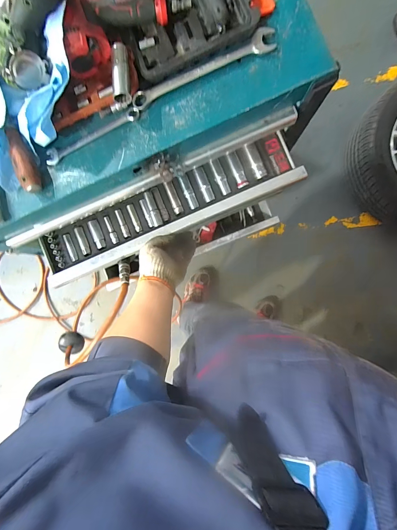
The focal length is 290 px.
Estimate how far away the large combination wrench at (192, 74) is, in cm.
43.1
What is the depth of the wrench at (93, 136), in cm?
46.4
